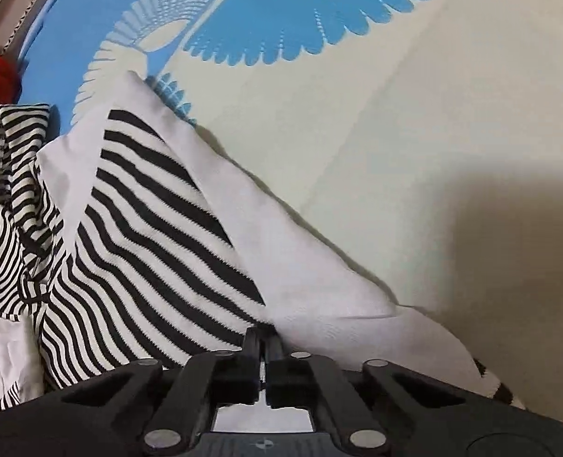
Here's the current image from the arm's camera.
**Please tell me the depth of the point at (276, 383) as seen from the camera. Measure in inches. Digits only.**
3.5

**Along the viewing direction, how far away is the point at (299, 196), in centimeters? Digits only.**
17.2

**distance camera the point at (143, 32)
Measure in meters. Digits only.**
0.286

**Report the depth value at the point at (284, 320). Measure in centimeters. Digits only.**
14.0

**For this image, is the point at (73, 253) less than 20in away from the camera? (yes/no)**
Yes.

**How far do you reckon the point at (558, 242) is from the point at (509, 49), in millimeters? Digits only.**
97

